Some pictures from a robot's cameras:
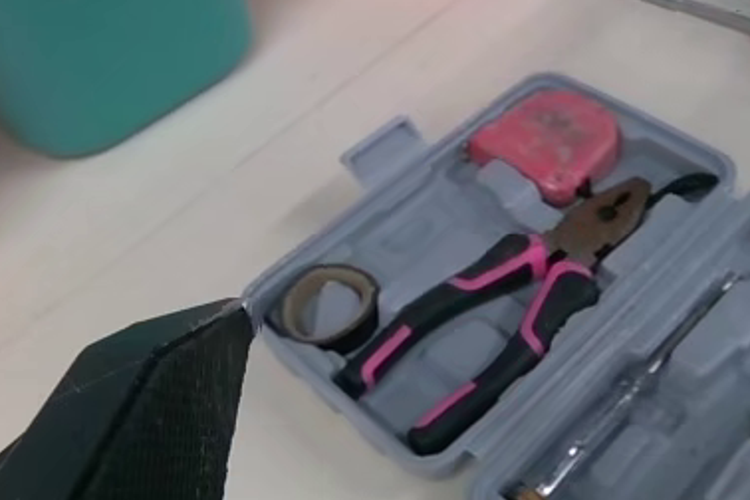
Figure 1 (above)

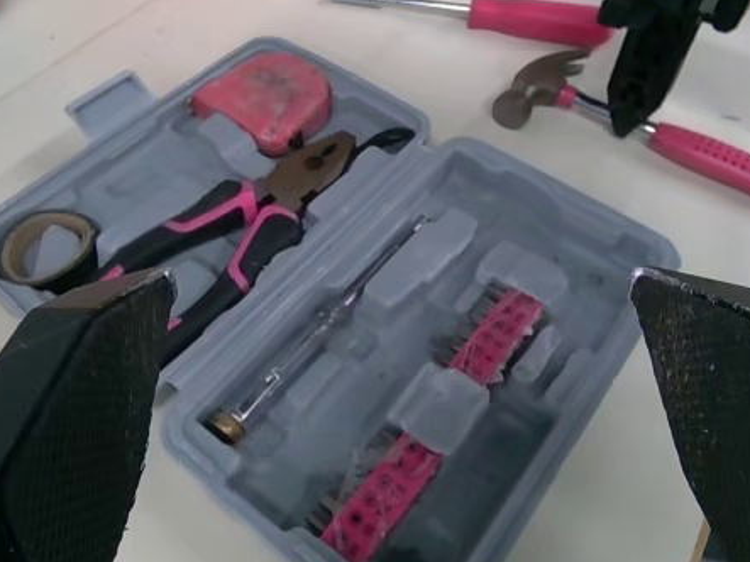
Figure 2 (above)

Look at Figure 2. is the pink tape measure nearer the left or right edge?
Left.
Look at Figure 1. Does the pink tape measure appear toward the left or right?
Right.
